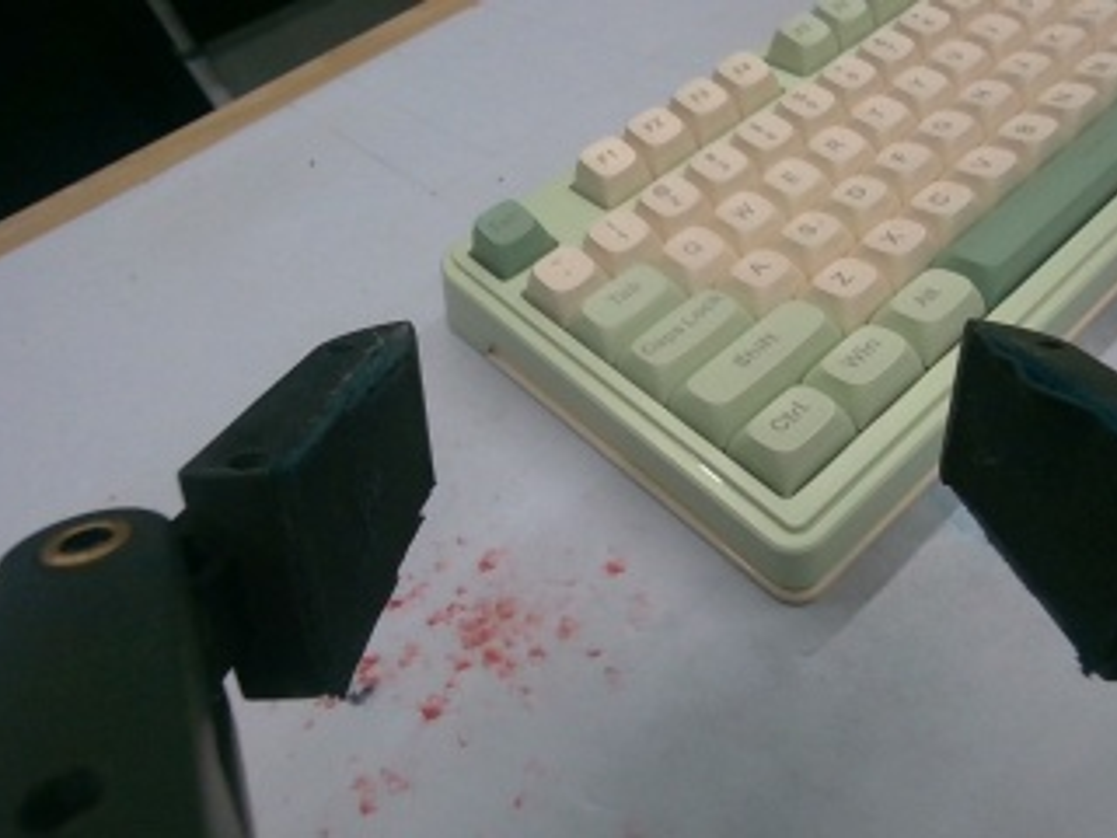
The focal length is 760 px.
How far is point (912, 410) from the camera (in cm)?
16.3
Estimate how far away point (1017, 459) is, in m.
0.092
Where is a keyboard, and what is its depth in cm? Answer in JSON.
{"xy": [912, 172], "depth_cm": 20.2}
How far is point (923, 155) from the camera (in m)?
0.205
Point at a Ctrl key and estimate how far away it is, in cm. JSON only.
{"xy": [794, 434], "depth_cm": 15.6}
